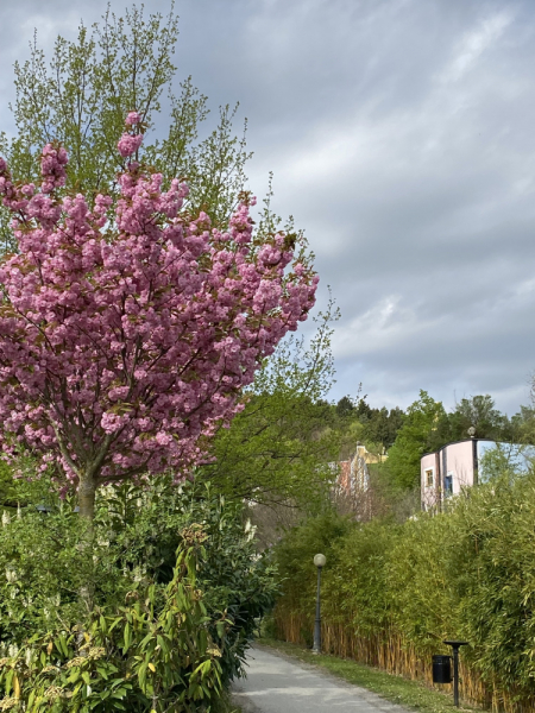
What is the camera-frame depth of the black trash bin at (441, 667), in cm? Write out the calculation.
Edges: (440, 654), (442, 684)
Real size across the line of sight ≈ 37.0 cm
Apparent size = sqrt((442 - 440)^2 + (684 - 654)^2) = 30 px
Focal length ≈ 770 px
Depth = focal length * real size / apparent size = 770 * 37.0 / 30 = 949.7 cm
